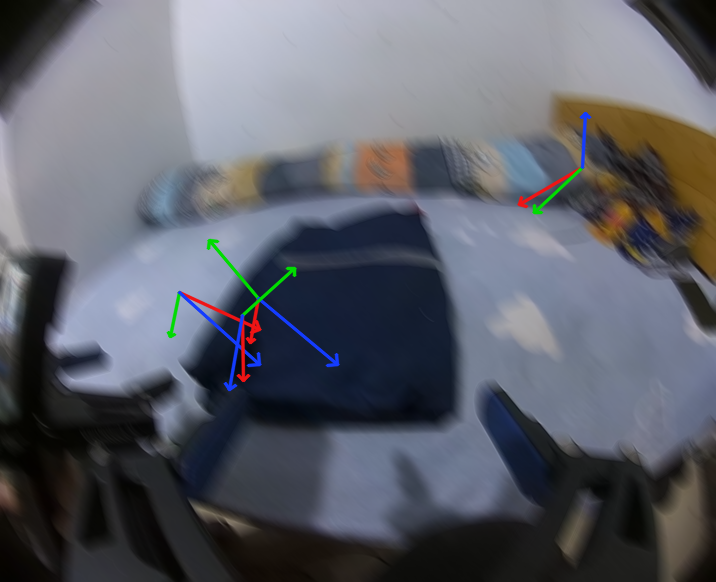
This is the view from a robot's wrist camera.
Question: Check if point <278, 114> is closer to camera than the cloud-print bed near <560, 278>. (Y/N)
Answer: N

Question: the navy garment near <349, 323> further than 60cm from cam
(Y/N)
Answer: N

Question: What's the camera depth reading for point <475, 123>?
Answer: I'd say 99.7cm.

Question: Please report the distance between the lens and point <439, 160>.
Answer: Estimated at 66.5cm.

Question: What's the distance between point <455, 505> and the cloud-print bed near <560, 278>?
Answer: Around 36.7cm.

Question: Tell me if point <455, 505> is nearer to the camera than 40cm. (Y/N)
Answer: Y

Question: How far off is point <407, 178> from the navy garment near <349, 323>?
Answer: It comes to 57.4cm.

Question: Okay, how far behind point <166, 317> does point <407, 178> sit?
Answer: Estimated 30.6cm.

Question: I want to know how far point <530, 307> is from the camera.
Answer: Looks like 32.2cm.

